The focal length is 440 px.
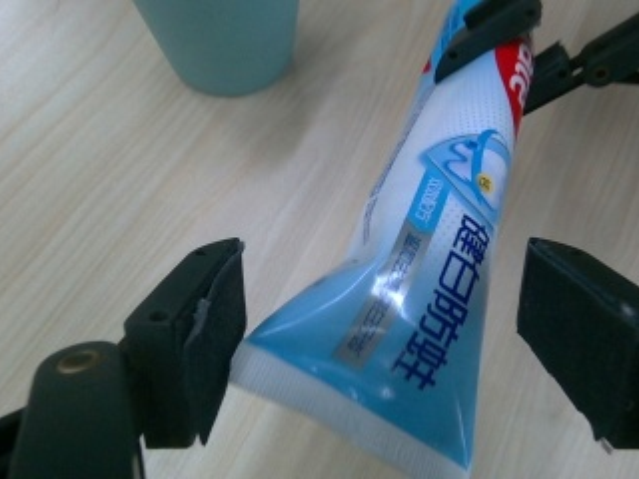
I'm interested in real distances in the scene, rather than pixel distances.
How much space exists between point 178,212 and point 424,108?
13.3 cm

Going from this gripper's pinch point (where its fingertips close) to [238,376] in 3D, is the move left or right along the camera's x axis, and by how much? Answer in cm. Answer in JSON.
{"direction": "left", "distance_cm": 3.1}

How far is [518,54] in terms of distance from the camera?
14.6 cm

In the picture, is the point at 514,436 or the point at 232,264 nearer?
the point at 232,264

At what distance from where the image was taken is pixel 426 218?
0.335ft

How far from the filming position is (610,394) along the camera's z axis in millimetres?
70

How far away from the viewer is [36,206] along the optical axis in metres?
0.218

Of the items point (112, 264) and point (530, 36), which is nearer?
point (530, 36)

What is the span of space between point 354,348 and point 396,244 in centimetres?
2.3

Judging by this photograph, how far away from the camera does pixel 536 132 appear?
0.806 feet

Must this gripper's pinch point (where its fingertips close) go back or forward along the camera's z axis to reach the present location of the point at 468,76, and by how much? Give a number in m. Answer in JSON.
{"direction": "forward", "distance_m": 0.031}

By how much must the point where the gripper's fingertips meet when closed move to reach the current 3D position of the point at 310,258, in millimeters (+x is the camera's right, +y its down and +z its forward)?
(-19, 2, 105)

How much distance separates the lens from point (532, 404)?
20.1 centimetres

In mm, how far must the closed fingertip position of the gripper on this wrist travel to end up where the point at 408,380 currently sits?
30

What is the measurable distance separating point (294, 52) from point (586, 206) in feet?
0.614

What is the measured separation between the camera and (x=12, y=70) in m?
0.239

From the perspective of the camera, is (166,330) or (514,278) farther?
(514,278)

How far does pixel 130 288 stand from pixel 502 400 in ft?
0.604

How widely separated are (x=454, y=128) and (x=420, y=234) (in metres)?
0.049

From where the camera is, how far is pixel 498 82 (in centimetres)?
14.0

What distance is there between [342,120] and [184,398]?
0.197 m

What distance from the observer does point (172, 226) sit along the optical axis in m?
0.219

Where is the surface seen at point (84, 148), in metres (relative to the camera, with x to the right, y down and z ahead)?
(-0.121, -0.047, 0.228)

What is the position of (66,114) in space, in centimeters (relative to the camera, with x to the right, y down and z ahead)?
(-13.3, -6.6, 23.3)

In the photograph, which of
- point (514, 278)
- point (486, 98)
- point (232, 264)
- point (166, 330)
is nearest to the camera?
point (166, 330)

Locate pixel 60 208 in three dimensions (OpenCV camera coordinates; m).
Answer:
(-0.127, -0.015, 0.218)

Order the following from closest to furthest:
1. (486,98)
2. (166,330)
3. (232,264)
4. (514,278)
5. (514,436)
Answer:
(166,330), (232,264), (486,98), (514,436), (514,278)
